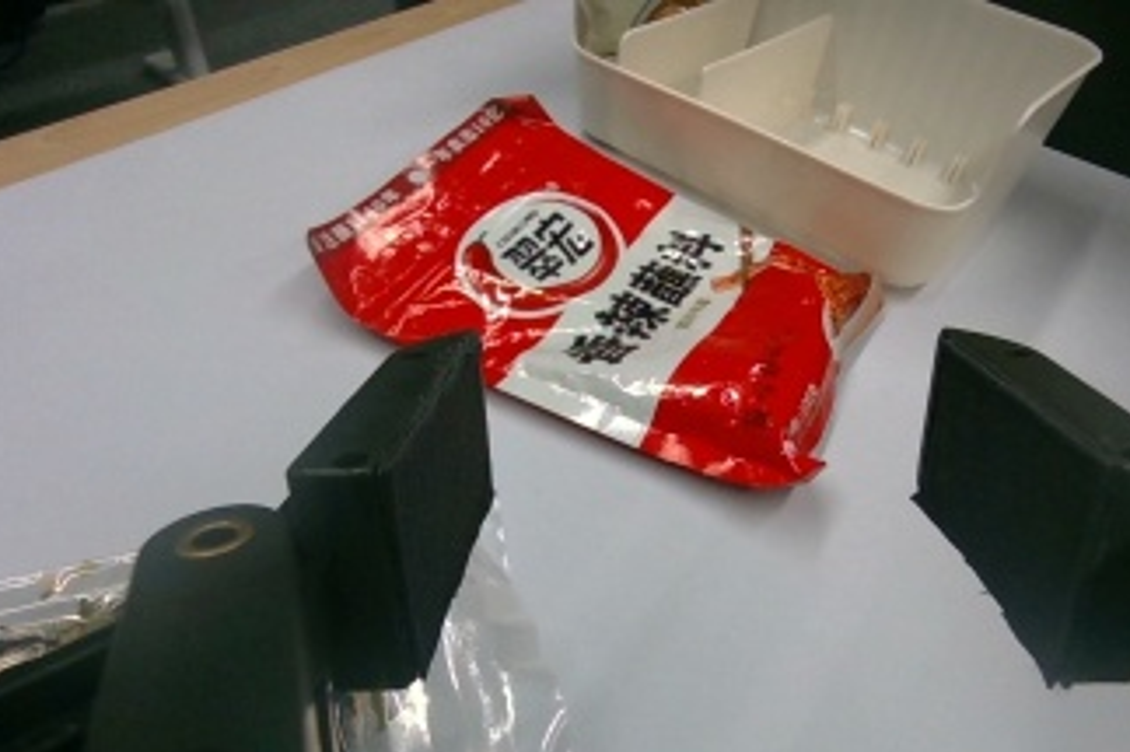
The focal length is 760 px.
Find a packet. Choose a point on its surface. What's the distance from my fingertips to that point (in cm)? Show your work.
Where the fingertips would meet: pixel (694, 387), depth ≈ 10.8 cm
Packet: pixel (662, 323), depth ≈ 31.1 cm
Ahead = object depth − fingertip depth = 31.1 − 10.8 = 20.3 cm
Right of the fingertips ≈ -0.4 cm
Down from the fingertips ≈ -3.5 cm
Total distance = √(ahead² + right² + down²) = √(20.3² + (-0.4)² + (-3.5)²) = 20.6 cm
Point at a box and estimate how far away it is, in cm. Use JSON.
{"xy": [848, 117], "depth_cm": 44.9}
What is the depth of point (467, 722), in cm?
20.2
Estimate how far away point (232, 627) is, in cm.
6.1
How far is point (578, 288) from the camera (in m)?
0.318
